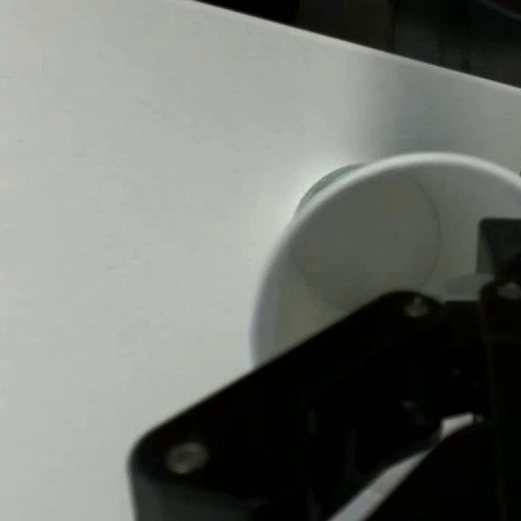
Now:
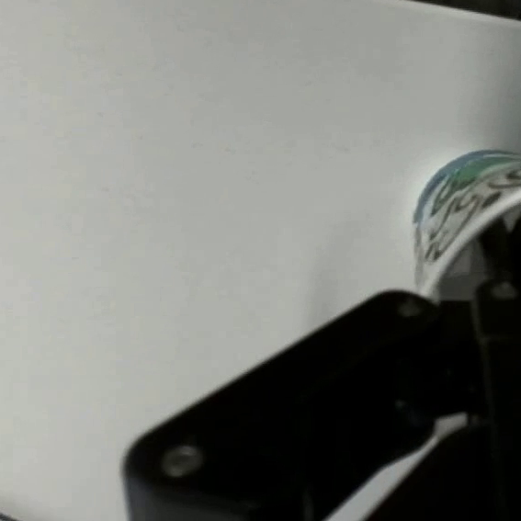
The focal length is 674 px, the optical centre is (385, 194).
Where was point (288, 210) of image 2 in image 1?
[170, 228]
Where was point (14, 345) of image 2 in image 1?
out of view
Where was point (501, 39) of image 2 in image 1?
[390, 73]
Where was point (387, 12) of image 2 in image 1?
[281, 40]
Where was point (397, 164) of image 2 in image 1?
[284, 188]
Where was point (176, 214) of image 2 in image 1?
[54, 224]
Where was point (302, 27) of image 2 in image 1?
[196, 47]
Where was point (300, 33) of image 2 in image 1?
[194, 53]
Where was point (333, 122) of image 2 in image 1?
[222, 143]
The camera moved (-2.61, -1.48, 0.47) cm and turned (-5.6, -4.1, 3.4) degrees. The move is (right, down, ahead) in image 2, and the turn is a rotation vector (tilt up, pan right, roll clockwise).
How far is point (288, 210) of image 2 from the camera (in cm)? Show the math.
Same point in image 1: (170, 228)
Lens distortion: small
With the camera's turn undone = (170, 228) rotated by (5.6, 4.1, -3.4) degrees = (223, 173)
Disparity in x = 223 − 288 = -65 px
Pixels from centre = 223 − 385 = -162 px
Depth = (focal length × move right − pixels from centre × move ahead) ÷ disparity = (674 × (-2.61) − (-162) × 0.47) ÷ (-65) = (-1759.14 − (-76.14)) ÷ (-65) = -1683 ÷ (-65) = 25.9 cm
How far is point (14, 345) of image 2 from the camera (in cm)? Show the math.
Same point in image 1: out of view, so can't triangulate
Estimated depth ≈ 26.0 cm
